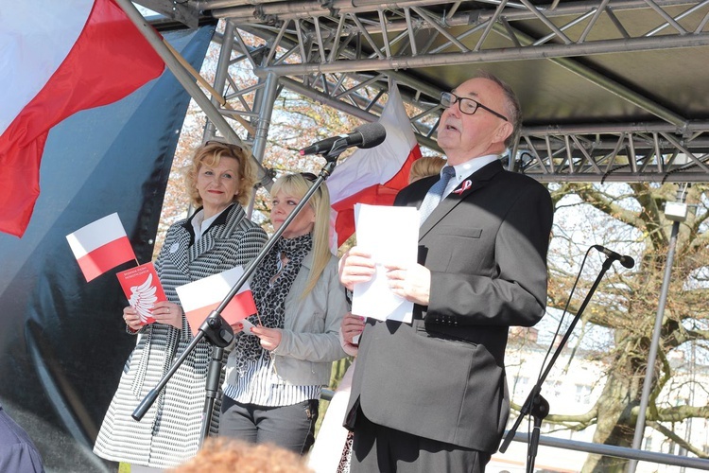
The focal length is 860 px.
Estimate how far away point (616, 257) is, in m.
4.254
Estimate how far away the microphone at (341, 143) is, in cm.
280.3
